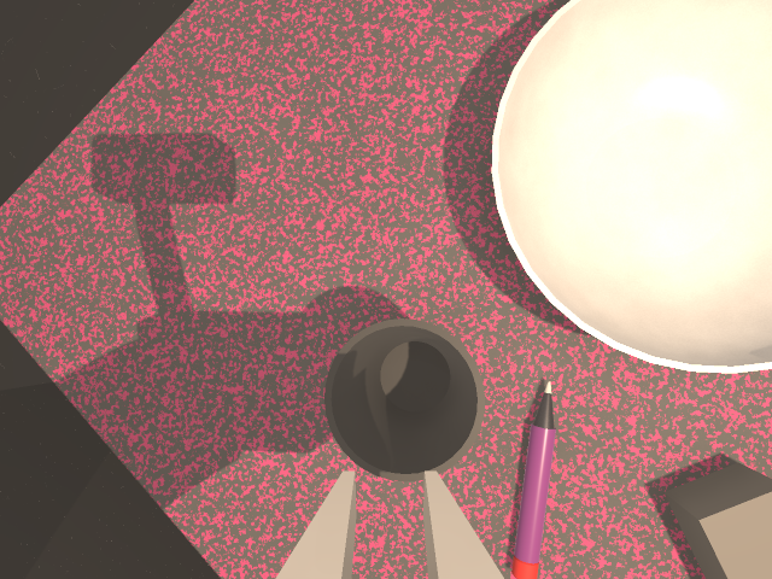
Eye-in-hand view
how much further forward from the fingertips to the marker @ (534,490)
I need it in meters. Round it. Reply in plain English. Counting only the direction the gripper points, the marker @ (534,490) is ahead of the jaw tips by 0.11 m.
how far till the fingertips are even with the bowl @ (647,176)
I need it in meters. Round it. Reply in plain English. The fingertips would draw level with the bowl @ (647,176) after a forward move of 0.17 m.
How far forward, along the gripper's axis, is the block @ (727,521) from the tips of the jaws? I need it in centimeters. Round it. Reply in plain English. To be level with the block @ (727,521), the gripper must still advance 8 cm.
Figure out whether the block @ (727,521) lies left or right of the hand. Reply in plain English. Measured against the claw, the block @ (727,521) lies right.
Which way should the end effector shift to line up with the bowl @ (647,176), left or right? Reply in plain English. Relative to my fingers, the bowl @ (647,176) is on my right.
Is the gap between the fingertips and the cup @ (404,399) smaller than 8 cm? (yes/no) No.
